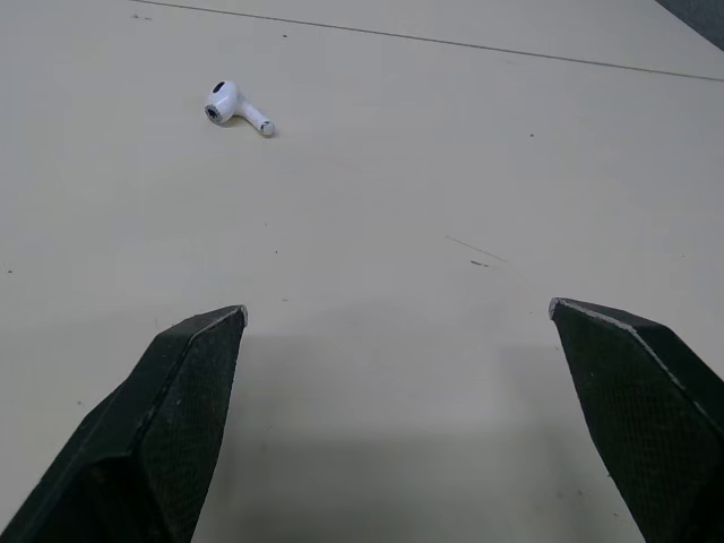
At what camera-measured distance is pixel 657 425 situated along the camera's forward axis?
0.07 metres

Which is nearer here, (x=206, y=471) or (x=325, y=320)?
(x=206, y=471)

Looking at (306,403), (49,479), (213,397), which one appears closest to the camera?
(49,479)

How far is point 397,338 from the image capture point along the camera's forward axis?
12.3cm

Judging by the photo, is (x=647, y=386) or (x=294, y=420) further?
(x=294, y=420)

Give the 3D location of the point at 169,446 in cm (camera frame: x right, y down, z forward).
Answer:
(-2.9, 2.6, 6.3)

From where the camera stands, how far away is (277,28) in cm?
23.7

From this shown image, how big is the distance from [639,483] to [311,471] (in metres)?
0.06

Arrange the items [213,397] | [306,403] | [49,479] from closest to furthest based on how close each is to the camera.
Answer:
[49,479] → [213,397] → [306,403]

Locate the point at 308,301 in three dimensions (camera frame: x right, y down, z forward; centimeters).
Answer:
(-1.6, 0.9, 12.5)

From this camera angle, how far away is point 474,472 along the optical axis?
102mm

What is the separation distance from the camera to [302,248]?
0.14 m

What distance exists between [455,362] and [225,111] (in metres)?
0.12

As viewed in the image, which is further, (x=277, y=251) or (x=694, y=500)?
(x=277, y=251)

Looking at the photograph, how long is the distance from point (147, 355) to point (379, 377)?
61mm

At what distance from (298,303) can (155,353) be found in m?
0.06

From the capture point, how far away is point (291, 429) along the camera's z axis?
3.96 inches

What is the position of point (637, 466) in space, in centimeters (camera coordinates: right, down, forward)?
(4.5, 3.2, 7.1)

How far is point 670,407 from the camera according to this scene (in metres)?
0.06

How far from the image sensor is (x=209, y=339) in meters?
0.08

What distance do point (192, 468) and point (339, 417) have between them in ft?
0.14

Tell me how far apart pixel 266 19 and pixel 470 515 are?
0.25m

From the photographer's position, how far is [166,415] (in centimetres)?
6.3
